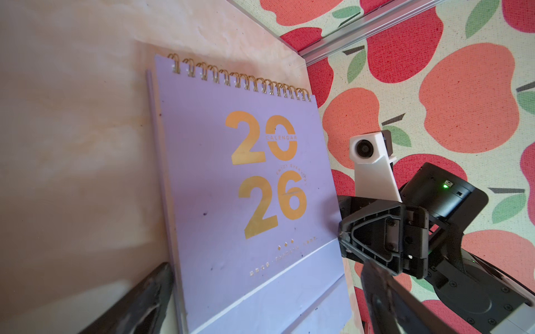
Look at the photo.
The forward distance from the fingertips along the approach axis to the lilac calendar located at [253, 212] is 3.3 cm.
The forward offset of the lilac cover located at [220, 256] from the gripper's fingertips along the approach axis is 0.7 cm.
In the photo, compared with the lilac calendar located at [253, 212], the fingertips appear lower.
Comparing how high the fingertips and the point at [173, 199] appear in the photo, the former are lower.
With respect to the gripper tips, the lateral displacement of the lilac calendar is 0.7 cm left.
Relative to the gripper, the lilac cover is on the left.
